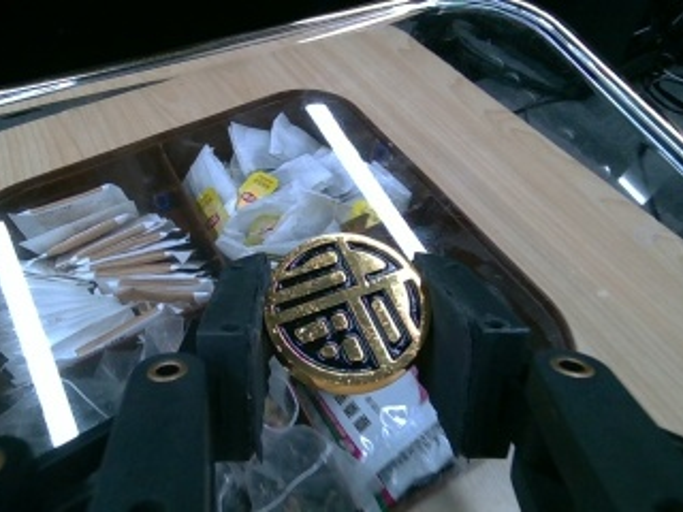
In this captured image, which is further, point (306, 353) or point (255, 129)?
point (255, 129)

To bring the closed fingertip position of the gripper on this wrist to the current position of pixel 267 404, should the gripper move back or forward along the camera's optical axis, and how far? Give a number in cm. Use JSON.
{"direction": "forward", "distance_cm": 8.9}

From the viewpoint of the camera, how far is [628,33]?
1370 millimetres

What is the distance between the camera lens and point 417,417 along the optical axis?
0.684ft

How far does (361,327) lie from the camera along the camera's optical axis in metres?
0.083

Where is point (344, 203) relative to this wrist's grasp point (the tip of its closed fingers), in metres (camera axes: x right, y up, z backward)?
(0.003, 0.038, -0.168)

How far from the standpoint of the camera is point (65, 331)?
0.217 metres

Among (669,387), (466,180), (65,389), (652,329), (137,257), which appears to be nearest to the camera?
(65,389)

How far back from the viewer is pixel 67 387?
0.659 ft

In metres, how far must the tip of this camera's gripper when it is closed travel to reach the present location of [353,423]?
0.124

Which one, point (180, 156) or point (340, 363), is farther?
point (180, 156)

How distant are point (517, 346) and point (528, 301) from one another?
0.583 feet

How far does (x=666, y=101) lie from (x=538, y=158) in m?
1.514

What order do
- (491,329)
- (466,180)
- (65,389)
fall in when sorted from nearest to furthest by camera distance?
(491,329), (65,389), (466,180)

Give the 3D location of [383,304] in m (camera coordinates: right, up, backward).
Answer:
(0.007, -0.009, -0.085)

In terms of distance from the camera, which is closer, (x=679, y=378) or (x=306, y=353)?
(x=306, y=353)

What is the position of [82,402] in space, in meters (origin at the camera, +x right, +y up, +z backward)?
(-0.117, -0.066, -0.198)

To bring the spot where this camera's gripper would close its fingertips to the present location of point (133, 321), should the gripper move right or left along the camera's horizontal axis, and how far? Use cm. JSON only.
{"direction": "left", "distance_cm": 10.3}

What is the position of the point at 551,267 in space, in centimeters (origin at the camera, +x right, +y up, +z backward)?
(13.9, -0.8, -32.2)

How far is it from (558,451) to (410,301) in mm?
34

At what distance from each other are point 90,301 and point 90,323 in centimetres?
1.3

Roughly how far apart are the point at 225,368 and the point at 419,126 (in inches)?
14.42

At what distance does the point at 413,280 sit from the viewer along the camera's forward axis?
88mm

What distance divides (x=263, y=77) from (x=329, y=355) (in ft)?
1.341

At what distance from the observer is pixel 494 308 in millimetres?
78

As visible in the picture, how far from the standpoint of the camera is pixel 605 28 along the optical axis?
1.376m

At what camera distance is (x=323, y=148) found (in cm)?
32.7
